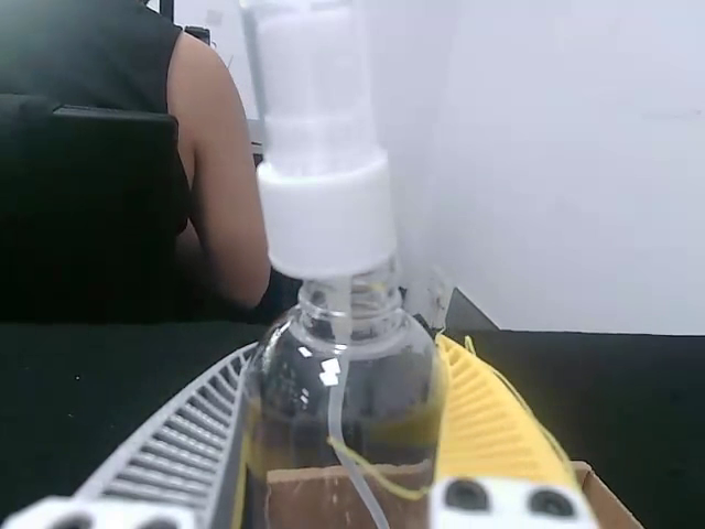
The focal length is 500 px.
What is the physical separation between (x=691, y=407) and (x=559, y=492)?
43.1 cm

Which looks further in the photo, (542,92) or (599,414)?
(542,92)

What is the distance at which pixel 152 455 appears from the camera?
87 millimetres

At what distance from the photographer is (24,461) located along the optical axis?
0.26 metres

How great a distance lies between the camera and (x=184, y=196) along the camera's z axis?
1.897 feet

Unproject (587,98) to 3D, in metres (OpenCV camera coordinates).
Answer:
(0.478, -0.307, 0.970)

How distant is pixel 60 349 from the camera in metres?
0.36

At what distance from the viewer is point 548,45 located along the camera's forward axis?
42.57 inches

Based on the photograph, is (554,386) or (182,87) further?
(182,87)

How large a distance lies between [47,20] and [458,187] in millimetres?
1103

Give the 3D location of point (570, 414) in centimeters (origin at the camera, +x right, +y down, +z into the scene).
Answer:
(17.3, 11.8, 37.8)

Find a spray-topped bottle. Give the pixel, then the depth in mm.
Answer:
(343, 386), 97 mm

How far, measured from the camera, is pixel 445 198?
147.8 cm

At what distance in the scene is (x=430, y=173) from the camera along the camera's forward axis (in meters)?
1.56

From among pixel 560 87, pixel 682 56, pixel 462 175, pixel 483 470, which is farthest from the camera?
pixel 462 175

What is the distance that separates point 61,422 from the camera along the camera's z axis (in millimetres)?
293

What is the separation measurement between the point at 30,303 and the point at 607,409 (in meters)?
0.56

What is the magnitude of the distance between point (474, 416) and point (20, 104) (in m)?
0.48
